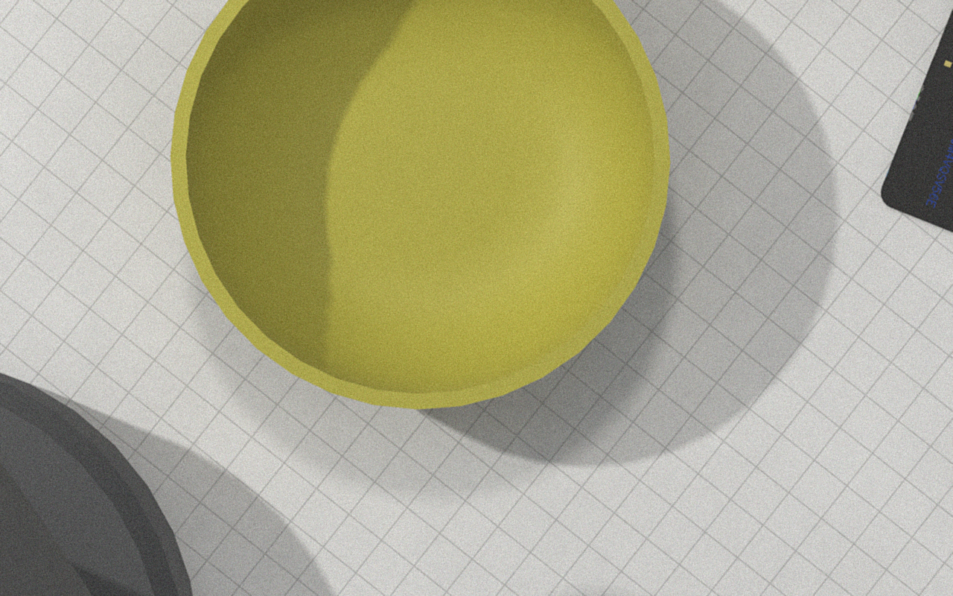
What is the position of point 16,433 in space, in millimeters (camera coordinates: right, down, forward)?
(-88, 26, 588)

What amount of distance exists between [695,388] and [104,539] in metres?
0.124

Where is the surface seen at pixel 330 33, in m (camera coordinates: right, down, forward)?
(-0.029, -0.053, 0.618)

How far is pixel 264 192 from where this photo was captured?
0.618m

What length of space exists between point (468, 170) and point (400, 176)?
14 millimetres

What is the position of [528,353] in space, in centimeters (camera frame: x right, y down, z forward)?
(1.0, 1.1, 60.4)

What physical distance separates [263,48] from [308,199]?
32mm

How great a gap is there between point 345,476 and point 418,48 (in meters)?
0.088

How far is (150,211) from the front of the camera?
2.048 feet

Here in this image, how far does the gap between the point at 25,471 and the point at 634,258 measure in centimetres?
12.4

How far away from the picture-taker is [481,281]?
620 millimetres

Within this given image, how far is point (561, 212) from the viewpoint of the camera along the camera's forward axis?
61.9 centimetres

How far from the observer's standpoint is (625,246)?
23.79 inches

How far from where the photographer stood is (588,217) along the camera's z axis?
24.22 inches

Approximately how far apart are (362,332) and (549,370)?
4.2 centimetres

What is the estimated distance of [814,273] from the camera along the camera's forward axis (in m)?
0.624

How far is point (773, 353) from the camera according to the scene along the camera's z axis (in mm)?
624

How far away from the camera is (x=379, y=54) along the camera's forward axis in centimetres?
62.1
